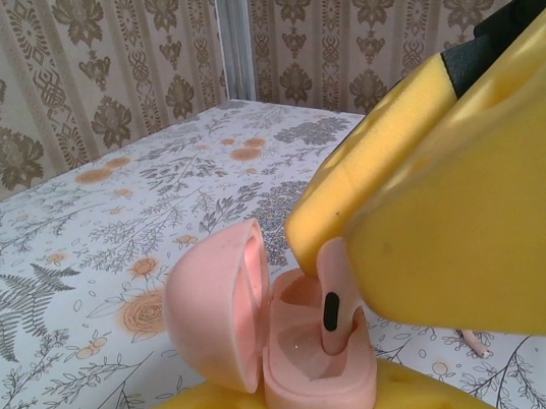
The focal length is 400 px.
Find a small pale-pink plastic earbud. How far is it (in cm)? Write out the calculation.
Pixel: (335, 295)
Edge pixels: (336, 238), (343, 349)
Apparent size = √((343 - 336)² + (349 - 238)²) = 111 px
Physical size ≈ 2.1 cm
Depth = focal length × physical size / apparent size = 400 × 2.1 / 111 = 7.6 cm
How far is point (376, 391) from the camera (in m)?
0.071
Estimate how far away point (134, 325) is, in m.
0.268
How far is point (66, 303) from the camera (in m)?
0.287
